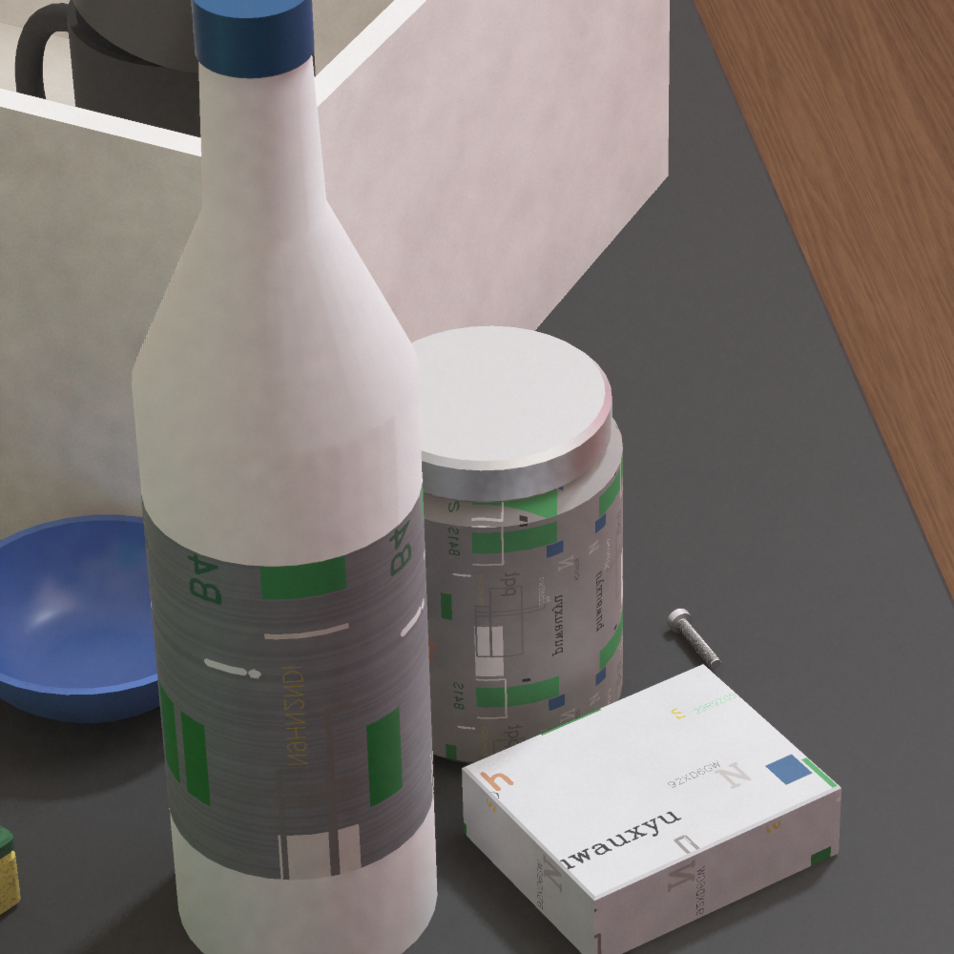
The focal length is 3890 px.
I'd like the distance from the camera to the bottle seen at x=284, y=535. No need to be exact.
Approximately 40 inches.

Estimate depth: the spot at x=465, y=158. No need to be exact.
Approximately 51 inches.

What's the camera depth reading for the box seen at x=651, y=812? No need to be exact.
Approximately 44 inches.

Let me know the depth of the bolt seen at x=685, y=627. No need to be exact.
Approximately 48 inches.

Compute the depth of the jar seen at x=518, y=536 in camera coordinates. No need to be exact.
Approximately 44 inches.

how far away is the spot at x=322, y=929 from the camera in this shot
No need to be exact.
Approximately 43 inches.

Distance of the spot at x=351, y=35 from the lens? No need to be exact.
Approximately 58 inches.

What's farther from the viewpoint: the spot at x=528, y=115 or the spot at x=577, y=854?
The spot at x=528, y=115.

